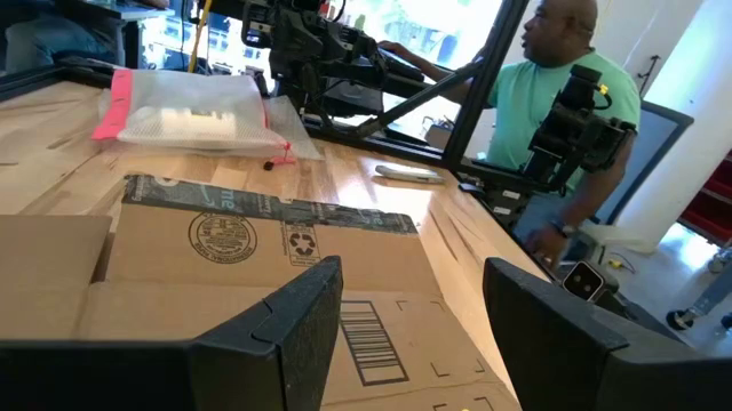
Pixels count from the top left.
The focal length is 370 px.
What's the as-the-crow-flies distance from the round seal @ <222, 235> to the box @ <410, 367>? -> ~17.5 centimeters
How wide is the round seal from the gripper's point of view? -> I'd say 5.0 centimeters.
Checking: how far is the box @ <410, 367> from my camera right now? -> About 26.3 centimeters from the camera.
